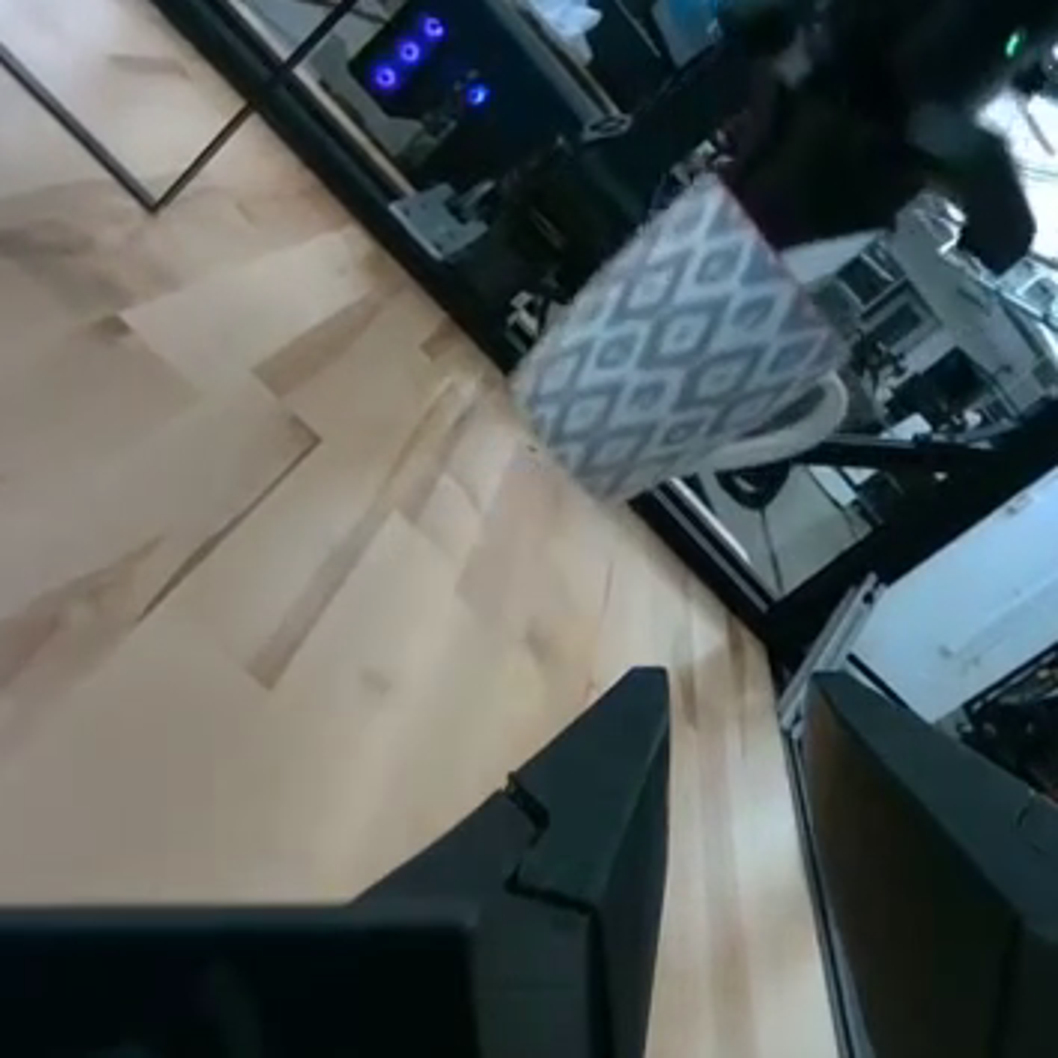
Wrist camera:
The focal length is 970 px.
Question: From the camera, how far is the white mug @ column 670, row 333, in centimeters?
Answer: It's 32.3 centimeters away.

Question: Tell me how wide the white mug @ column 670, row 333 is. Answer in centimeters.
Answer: The white mug @ column 670, row 333: about 10.2 centimeters.

